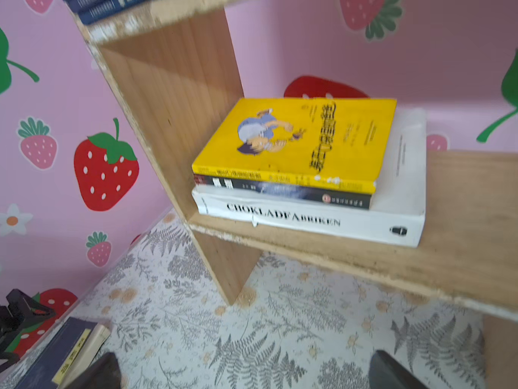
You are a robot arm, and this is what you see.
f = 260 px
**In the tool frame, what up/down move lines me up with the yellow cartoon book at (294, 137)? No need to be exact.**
4 cm up.

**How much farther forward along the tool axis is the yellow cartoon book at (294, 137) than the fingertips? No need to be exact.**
24 cm.

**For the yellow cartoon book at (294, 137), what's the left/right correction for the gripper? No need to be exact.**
6 cm right.

